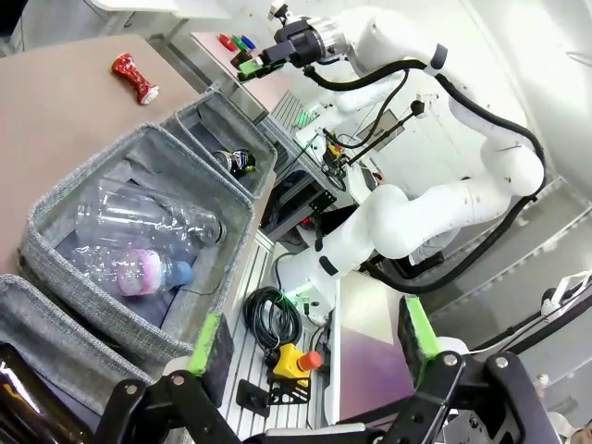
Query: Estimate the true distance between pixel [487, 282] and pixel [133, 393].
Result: 3.474 meters or so.
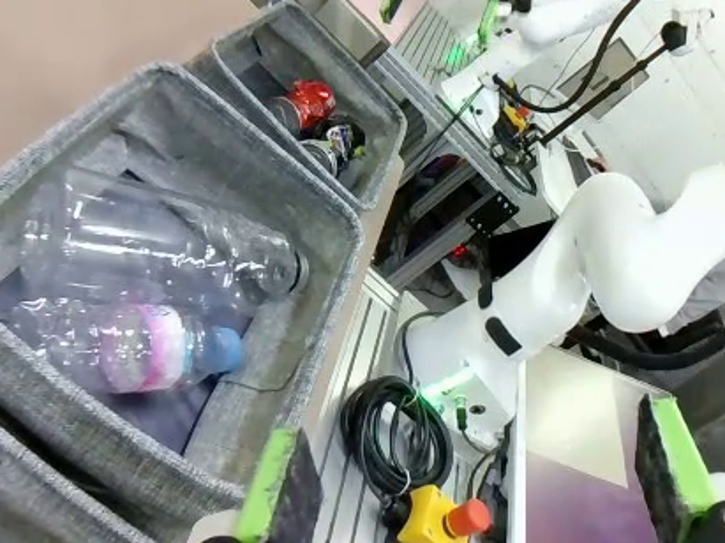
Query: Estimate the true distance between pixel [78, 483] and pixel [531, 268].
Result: 0.630 meters or so.
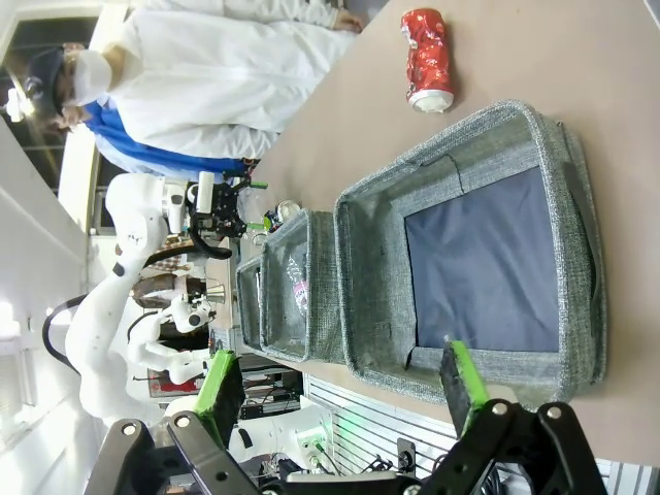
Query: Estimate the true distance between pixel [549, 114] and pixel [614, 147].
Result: 0.072 meters or so.
